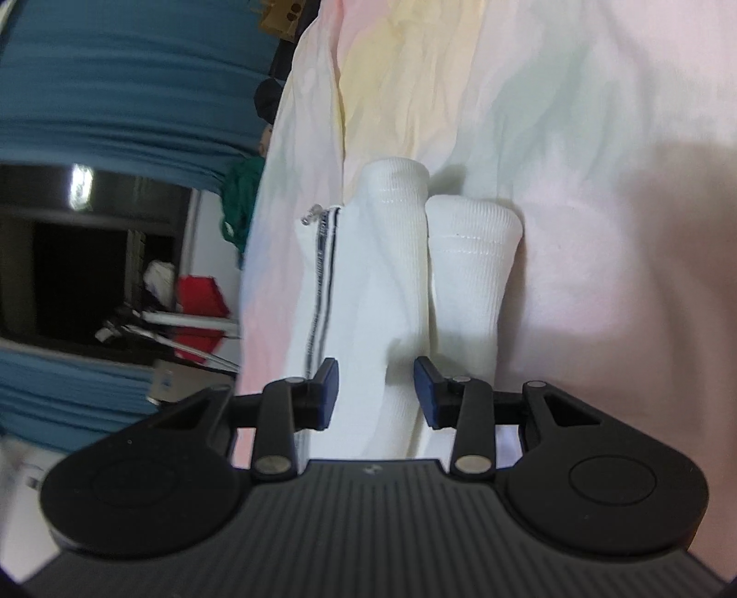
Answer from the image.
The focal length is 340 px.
Looking at this photo, what's the depth of the point at (178, 253)? Answer: approximately 1.72 m
Tell me the distance from the viewpoint to the point at (149, 354). Answer: approximately 2.04 m
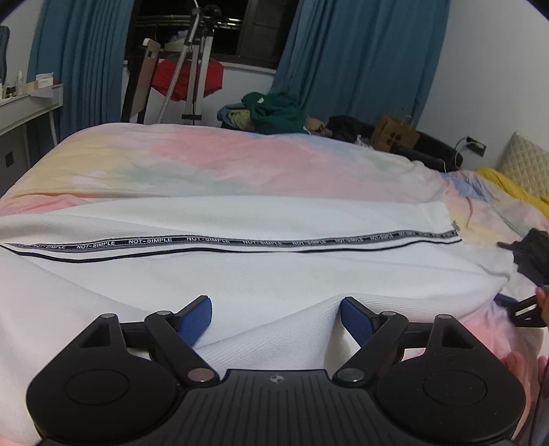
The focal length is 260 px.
Looking at this photo, what's the depth of the point at (98, 167)? Answer: approximately 0.36 m
Tell me the distance from the viewpoint to the point at (427, 46). Answer: approximately 1.47 m
